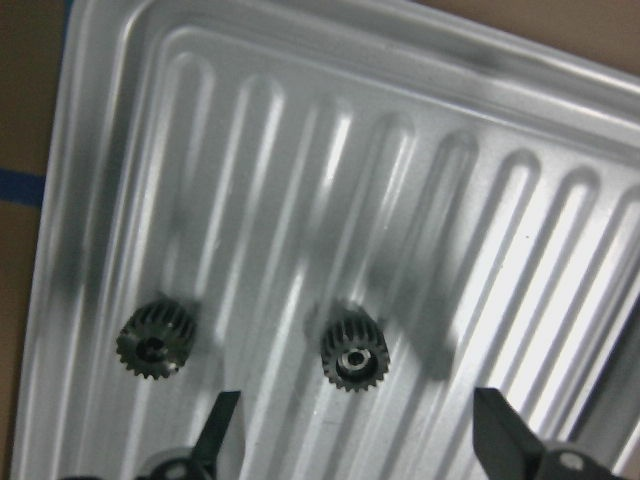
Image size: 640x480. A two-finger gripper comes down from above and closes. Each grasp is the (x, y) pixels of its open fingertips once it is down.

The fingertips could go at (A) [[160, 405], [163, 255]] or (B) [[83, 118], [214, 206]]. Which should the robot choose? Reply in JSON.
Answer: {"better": "A", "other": "misses"}

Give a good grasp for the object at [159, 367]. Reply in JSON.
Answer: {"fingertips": [[100, 298], [220, 368]]}

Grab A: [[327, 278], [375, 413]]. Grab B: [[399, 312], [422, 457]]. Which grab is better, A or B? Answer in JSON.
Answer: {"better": "A", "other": "slips"}

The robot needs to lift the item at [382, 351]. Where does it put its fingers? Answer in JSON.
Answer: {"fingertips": [[289, 362], [420, 337]]}

